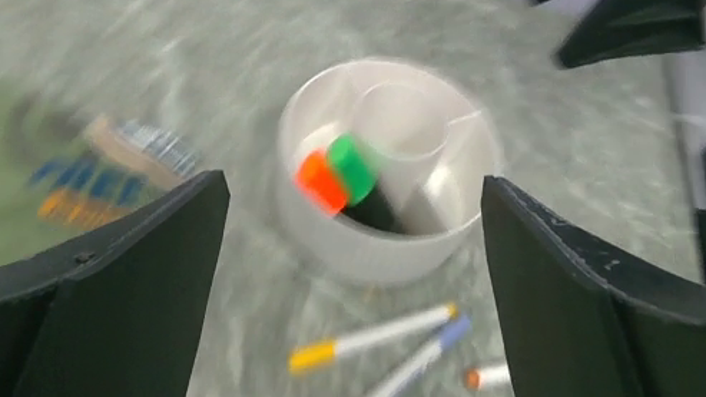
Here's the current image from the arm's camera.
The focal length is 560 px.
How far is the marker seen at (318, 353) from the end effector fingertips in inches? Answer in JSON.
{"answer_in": 10.0}

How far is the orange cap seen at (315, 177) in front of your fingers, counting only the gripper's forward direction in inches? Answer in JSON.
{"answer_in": 4.4}

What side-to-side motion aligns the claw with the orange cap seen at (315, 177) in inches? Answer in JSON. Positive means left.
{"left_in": 1.3}

